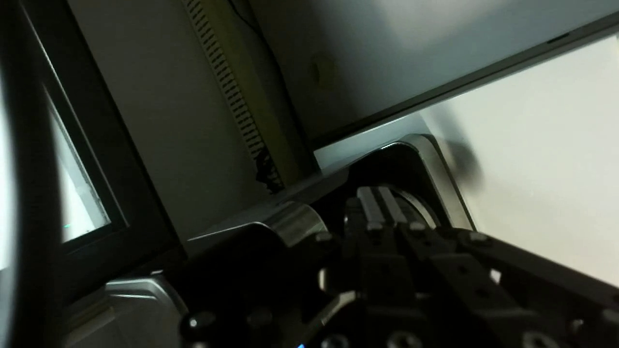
Tell me how far into the scene the surface at (443, 131) sits, measured from the camera. Use m. Roughly is fine. Return JSON. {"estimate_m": 0.45}
What depth would a depth sensor at the camera report for the surface at (86, 138) in m? Roughly is fine. Return JSON. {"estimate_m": 0.54}
Is the surface at (252, 328) or is the surface at (377, 248) the farther one from the camera? Return JSON. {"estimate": "surface at (377, 248)"}
